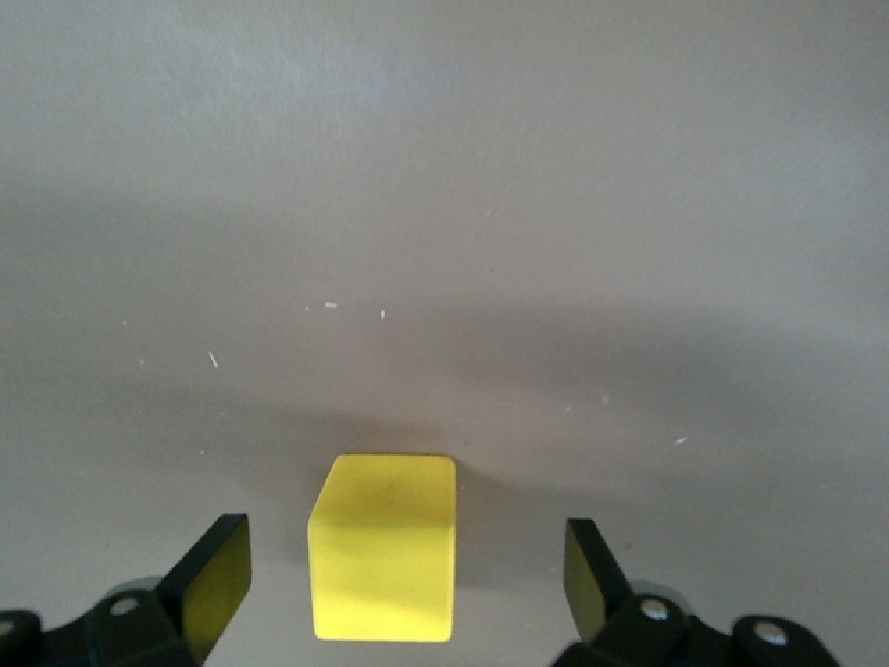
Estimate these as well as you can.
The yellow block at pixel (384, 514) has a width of five centimetres.
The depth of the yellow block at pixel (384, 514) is eighteen centimetres.
